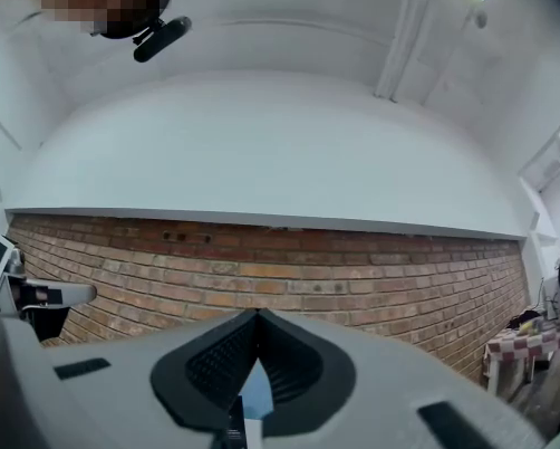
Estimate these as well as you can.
Operator: Would the point at [404, 250] be farther from the viewpoint than the point at [206, 270]? Answer in JSON.
Robot: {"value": true}
Operator: Has the point at [380, 182] got more than 50 cm of space between it and the camera? Answer in JSON.
Robot: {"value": true}
Operator: Is the point at [174, 124] less than 50 cm out from the lens? Answer in JSON.
Robot: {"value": false}
Operator: Is the point at [259, 144] more in the foreground than the point at [351, 221]? Answer in JSON.
Robot: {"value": false}
Operator: How far away does the point at [104, 183] sit from the point where this was shot (centimetres)? No need to be exact. Answer in JSON.
Robot: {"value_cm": 57}
Operator: In three-dimensional space, how far apart are the point at [404, 250] and the point at [104, 183] (centimetres)? No need to be exact. Answer in JSON.
Robot: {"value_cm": 151}
